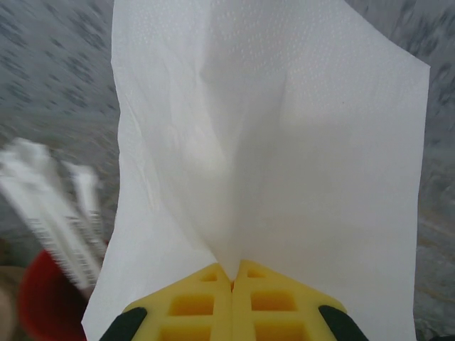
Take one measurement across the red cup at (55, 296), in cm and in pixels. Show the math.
Actual size ≈ 6.6 cm
Edge pixels: (18, 296), (81, 296)
Size in pixels = 81 - 18 = 63 px
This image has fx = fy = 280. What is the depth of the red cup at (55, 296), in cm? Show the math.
Depth = focal length · actual size / size in pixels = 280 · 6.6 / 63 = 29.3 cm
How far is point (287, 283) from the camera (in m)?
0.074
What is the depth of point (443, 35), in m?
0.241
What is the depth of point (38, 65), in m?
0.394
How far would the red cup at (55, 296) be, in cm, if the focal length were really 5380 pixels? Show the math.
Depth = focal length · actual size / size in pixels = 5380 · 6.6 / 63 = 563.6 cm
